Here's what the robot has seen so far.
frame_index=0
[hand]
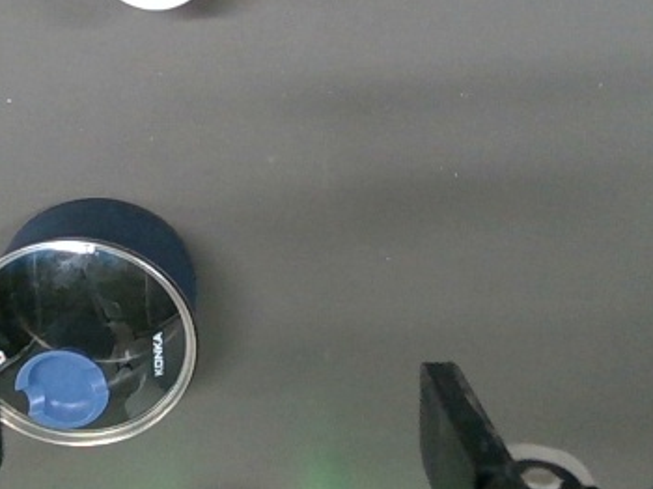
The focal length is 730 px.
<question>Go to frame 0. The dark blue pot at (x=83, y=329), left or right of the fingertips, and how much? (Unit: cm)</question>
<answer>left 11.5 centimetres</answer>
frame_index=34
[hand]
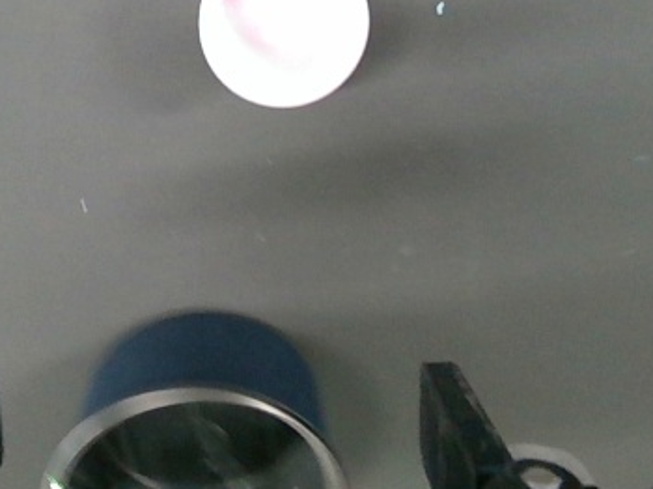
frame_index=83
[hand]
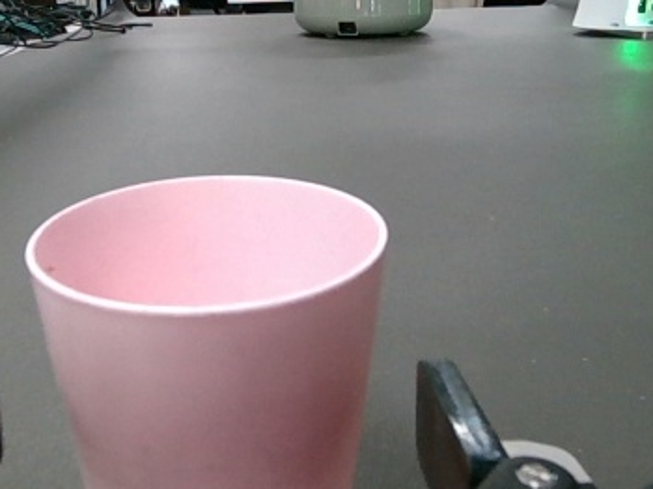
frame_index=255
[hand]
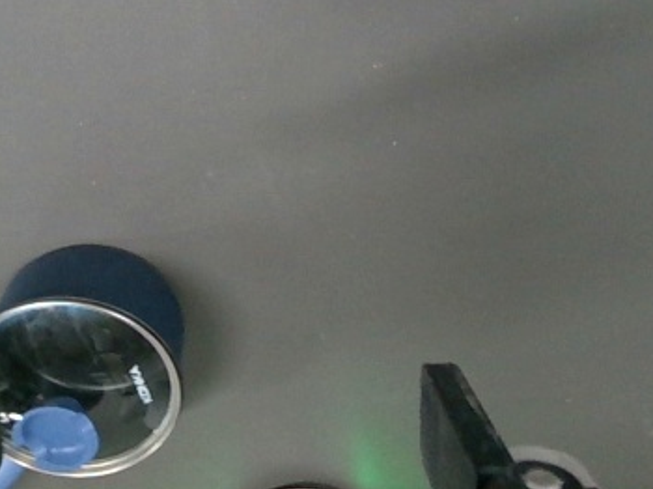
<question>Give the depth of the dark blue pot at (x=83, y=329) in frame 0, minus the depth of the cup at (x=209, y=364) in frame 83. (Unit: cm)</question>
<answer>39.4 centimetres</answer>
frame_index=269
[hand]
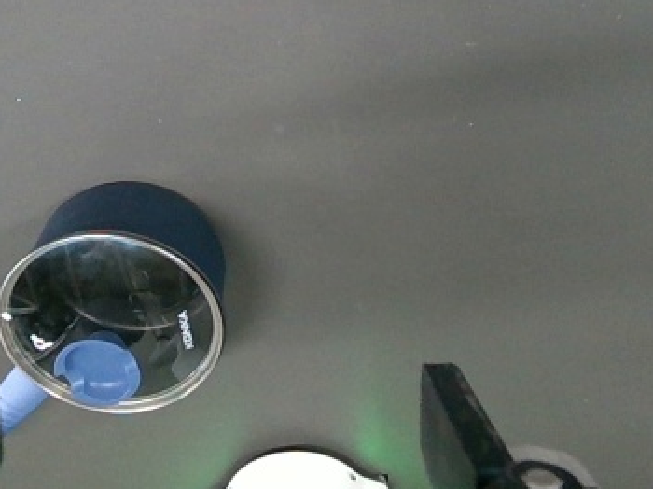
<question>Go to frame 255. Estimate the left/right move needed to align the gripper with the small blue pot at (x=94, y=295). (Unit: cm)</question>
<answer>left 11.1 centimetres</answer>
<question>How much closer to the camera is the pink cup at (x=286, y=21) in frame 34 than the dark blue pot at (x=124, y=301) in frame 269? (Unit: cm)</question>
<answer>12.8 centimetres</answer>
